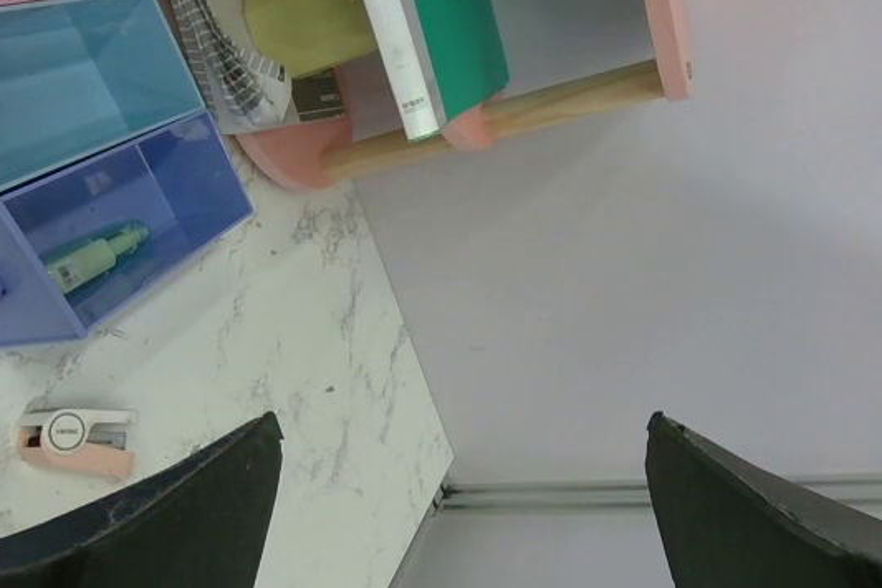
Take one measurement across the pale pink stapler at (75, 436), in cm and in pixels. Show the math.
True size: about 3.4 cm
Endpoints: (74, 469), (76, 409)
Size in the image = sqrt((76 - 74)^2 + (469 - 409)^2) = 60 px
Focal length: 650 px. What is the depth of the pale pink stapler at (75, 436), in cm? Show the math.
Distance = focal length * true size / size in the image = 650 * 3.4 / 60 = 36.8 cm
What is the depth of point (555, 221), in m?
0.672
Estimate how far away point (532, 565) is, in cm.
75.1
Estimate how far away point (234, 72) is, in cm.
47.0
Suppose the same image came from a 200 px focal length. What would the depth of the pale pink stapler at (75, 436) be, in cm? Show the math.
Distance = focal length * true size / size in the image = 200 * 3.4 / 60 = 11.3 cm
